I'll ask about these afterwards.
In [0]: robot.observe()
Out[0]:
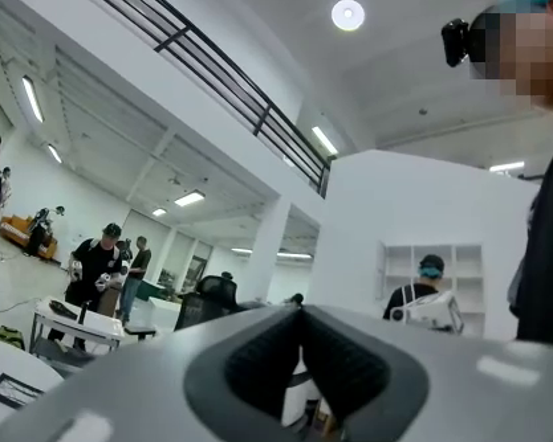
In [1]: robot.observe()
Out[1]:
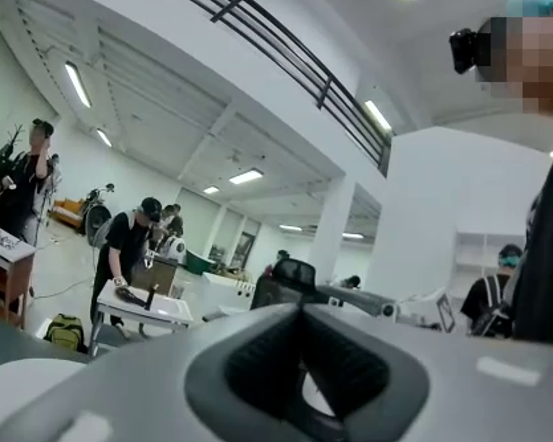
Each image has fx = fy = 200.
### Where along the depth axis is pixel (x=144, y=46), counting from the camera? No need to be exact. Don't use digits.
one hundred forty-two centimetres

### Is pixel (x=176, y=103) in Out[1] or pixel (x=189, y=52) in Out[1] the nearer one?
pixel (x=189, y=52) in Out[1]

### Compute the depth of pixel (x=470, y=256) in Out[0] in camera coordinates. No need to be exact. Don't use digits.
one hundred forty centimetres

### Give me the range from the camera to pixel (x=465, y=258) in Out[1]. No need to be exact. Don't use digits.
one hundred forty-eight centimetres

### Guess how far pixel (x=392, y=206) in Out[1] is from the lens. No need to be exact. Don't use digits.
two hundred fifty-four centimetres

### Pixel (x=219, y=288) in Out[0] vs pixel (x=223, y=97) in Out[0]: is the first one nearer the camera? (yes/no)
yes

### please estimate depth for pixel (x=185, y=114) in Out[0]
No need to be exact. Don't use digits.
one hundred sixty-four centimetres

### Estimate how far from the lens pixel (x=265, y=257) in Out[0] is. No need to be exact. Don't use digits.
two hundred thirty-one centimetres

